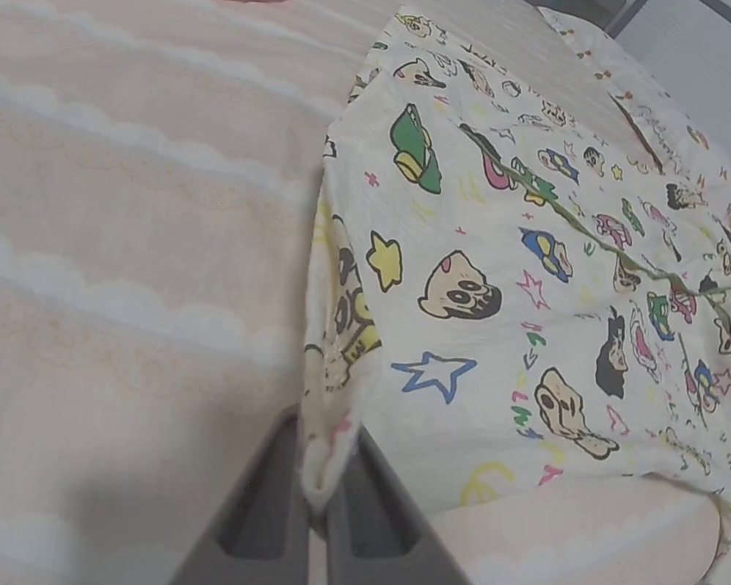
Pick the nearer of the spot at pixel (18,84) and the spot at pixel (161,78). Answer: The spot at pixel (18,84).
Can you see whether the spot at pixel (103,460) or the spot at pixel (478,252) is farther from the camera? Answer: The spot at pixel (478,252).
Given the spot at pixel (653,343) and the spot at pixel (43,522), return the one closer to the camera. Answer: The spot at pixel (43,522).
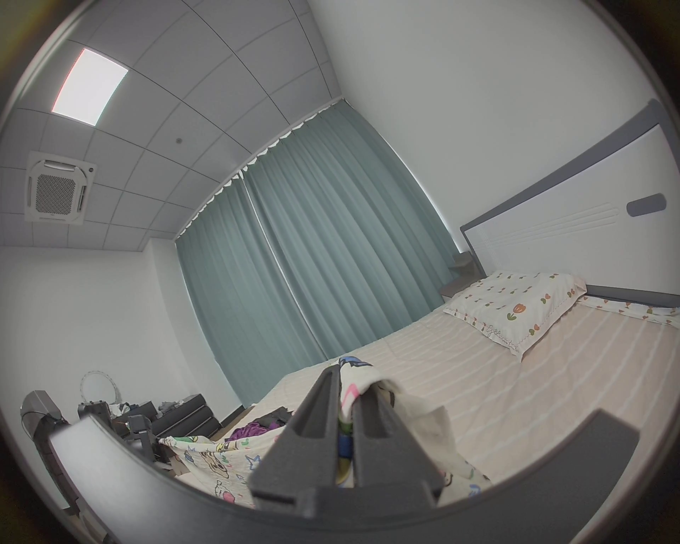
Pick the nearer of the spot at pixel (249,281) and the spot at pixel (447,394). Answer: The spot at pixel (447,394).
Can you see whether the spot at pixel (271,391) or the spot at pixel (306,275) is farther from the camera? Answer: The spot at pixel (306,275).
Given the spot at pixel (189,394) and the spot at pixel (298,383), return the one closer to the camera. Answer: The spot at pixel (298,383).
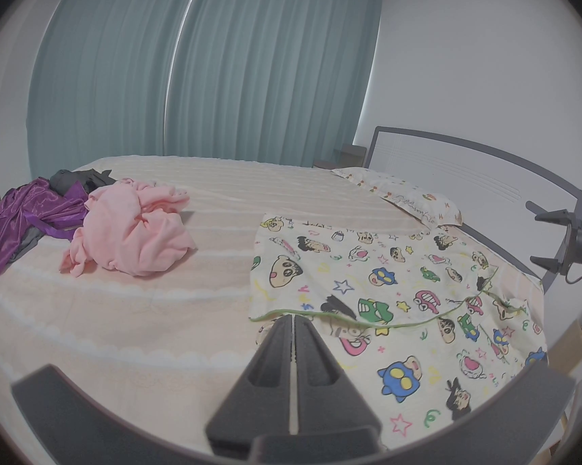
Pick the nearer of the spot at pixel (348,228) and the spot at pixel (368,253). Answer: The spot at pixel (368,253).
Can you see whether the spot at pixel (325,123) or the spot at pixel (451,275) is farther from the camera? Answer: The spot at pixel (325,123).
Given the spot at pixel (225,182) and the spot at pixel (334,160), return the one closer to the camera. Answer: The spot at pixel (225,182).
